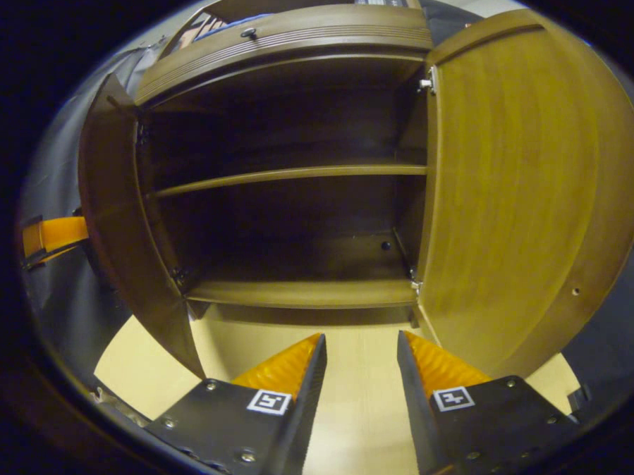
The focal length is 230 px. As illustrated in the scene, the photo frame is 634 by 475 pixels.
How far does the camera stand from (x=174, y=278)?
42.7cm

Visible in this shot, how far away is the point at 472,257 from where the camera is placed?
0.19m

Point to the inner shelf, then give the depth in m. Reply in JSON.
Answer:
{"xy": [290, 175], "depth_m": 0.300}

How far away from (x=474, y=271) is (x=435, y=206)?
124 millimetres

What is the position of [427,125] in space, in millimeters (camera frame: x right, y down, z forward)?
(154, -193, 266)

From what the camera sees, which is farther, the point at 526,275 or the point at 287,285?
the point at 287,285

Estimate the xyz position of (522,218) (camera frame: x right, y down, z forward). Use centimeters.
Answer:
(14.3, -1.7, 10.9)

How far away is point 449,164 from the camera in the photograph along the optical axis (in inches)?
8.49

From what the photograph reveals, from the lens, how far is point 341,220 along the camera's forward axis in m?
0.69

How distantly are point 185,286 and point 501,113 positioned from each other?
2.063 feet

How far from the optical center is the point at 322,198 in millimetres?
661

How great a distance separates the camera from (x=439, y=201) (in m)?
0.26

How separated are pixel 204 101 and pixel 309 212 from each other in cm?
50.5

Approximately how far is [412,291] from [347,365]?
0.731ft

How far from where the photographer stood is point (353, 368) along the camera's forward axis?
14.77 inches

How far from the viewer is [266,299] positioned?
45.5cm

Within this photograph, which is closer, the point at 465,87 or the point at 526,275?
the point at 526,275
